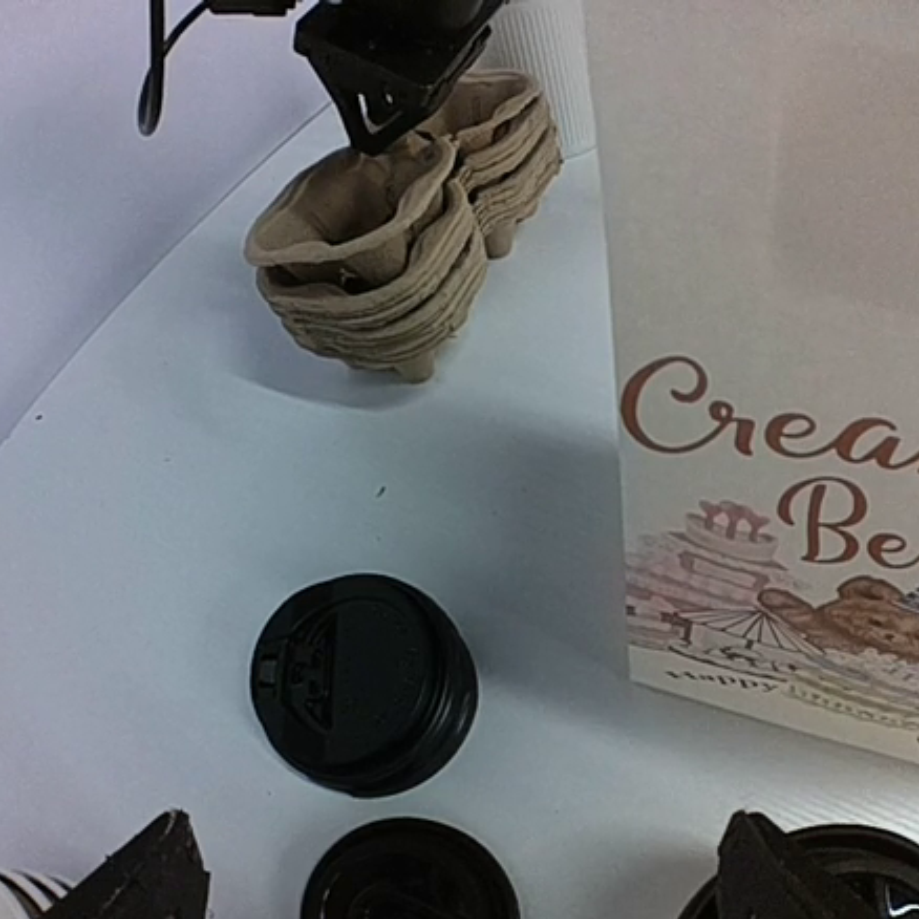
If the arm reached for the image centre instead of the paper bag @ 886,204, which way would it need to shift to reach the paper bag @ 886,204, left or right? Right.
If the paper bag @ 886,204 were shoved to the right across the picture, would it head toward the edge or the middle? The edge.
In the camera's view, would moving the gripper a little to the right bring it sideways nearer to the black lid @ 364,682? No.
